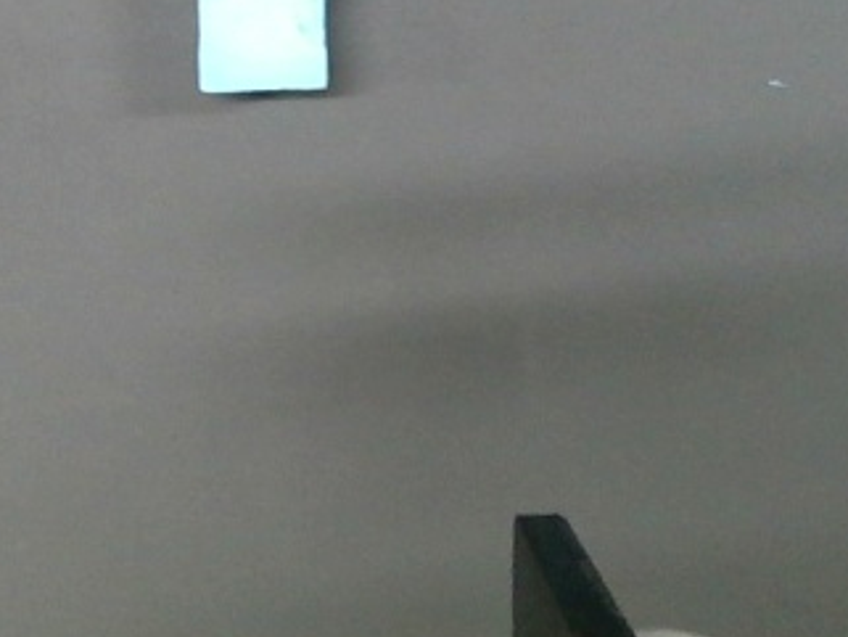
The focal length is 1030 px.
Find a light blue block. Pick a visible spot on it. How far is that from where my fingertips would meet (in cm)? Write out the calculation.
Where the fingertips would meet: at (218, 583), depth ≈ 16.4 cm
Light blue block: at (262, 25), depth ≈ 47.4 cm
Forward = object depth - fingertip depth = 47.4 - 16.4 = 31.0 cm
Right of the fingertips ≈ 0.1 cm
Down from the fingertips ≈ -14.1 cm
Total distance = √(forward² + right² + down²) = √(31.0² + 0.1² + (-14.1)²) = 34.1 cm
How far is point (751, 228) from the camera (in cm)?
54.8
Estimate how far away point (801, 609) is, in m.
0.598
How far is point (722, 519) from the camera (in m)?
0.585
